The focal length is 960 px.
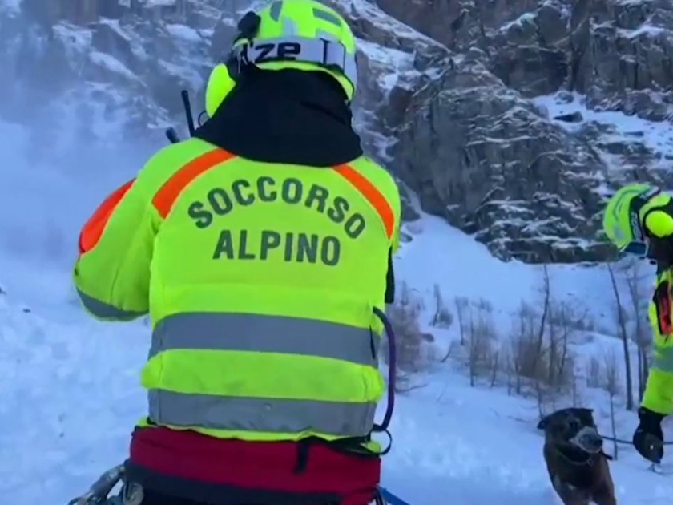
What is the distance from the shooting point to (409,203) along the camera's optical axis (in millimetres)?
32530

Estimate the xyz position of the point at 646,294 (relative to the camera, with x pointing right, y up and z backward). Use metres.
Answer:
(7.12, -0.97, -22.25)

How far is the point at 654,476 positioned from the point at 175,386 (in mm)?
5374

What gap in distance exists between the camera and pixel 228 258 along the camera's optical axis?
1826 millimetres

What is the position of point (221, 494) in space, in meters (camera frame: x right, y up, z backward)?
(-0.21, -0.44, -1.74)

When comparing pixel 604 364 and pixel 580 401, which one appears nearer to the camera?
pixel 580 401

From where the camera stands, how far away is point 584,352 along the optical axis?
60.4ft

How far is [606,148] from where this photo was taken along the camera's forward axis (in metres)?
33.5

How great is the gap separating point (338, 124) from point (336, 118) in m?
0.02

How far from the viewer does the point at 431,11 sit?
124 ft

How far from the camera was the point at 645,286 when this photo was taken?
23.2 metres

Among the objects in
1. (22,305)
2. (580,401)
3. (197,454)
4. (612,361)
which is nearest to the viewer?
(197,454)

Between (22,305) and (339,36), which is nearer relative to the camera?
(339,36)

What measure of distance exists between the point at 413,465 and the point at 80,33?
96.2 ft

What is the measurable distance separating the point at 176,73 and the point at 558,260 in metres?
13.9

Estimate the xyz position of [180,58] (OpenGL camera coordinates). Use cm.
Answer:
(-533, 664, -3288)

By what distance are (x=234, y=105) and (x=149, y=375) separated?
0.57 m

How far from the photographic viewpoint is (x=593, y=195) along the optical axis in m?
32.0

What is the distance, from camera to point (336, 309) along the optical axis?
186 cm

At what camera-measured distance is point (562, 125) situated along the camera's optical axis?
112 feet

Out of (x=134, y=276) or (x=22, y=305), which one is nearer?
(x=134, y=276)

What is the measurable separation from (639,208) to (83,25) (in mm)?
31685

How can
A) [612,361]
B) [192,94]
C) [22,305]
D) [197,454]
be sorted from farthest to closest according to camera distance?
[192,94] → [612,361] → [22,305] → [197,454]
